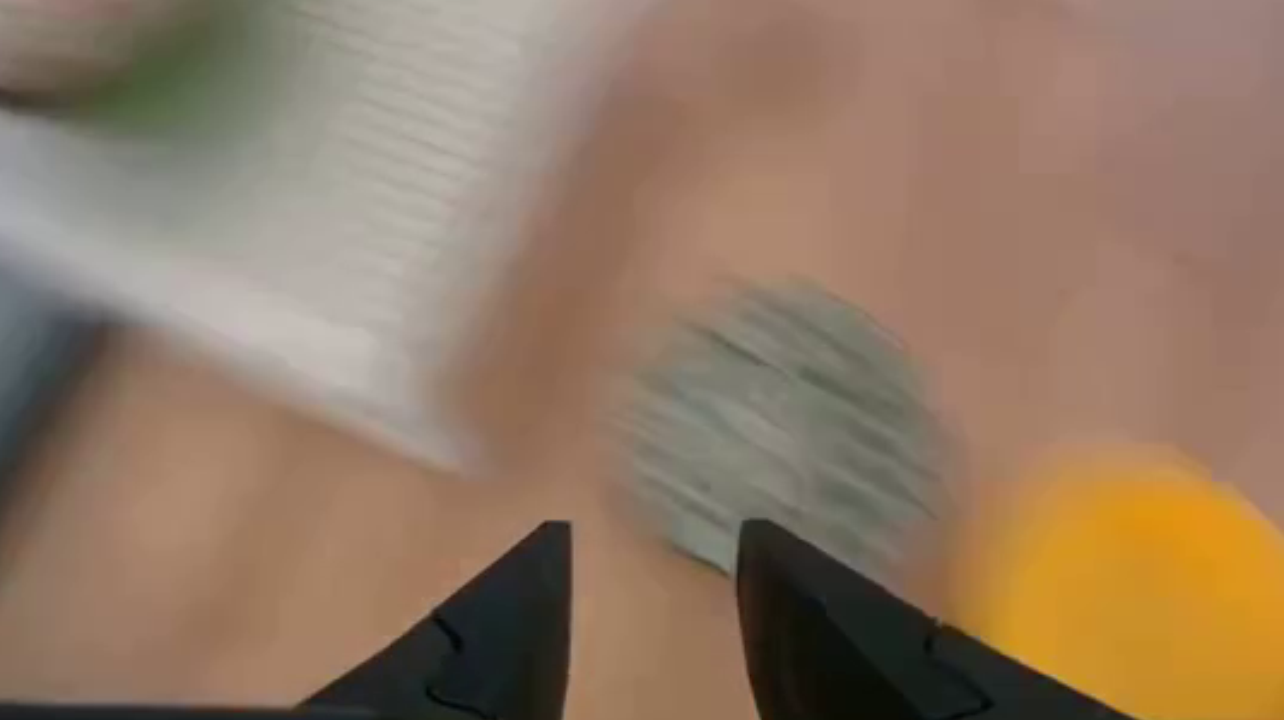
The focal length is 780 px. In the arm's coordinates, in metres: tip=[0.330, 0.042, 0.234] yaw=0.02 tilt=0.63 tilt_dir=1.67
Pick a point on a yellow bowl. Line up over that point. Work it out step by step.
Yellow bowl: pixel (1135, 581)
Where the gripper would land: (622, 620)
Gap right in the image ≈ 0.206 m
Gap up in the image ≈ 0.014 m
Image right, in the arm's axes = (cos(yaw), sin(yaw)) = (cos(0.02), sin(0.02)) = (1.000, 0.020)
Image up, in the arm's axes = (-sin(yaw), cos(yaw)) = (-0.020, 1.000)
Move = gap right · image right + gap up · image up = 0.206 · (1.000, 0.020) + 0.014 · (-0.020, 1.000) = (0.206, 0.018) m
New position = tip + move = (0.330, 0.042) + (0.206, 0.018) = (0.536, 0.060) m
Length of the move = √(0.206² + 0.018²) = 0.207 m
Already lined up (within 0.02 m)? 0.207 ≥ 0.02, so no
